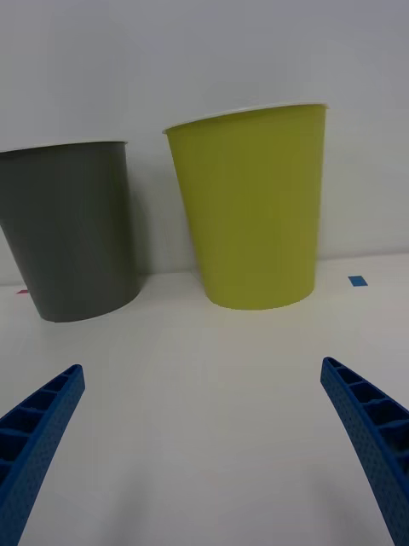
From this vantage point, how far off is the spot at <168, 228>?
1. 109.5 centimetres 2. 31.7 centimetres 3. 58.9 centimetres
3
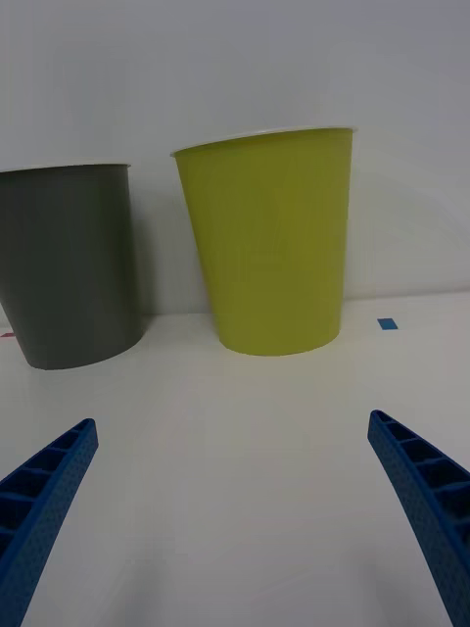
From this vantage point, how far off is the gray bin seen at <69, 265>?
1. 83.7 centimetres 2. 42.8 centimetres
2
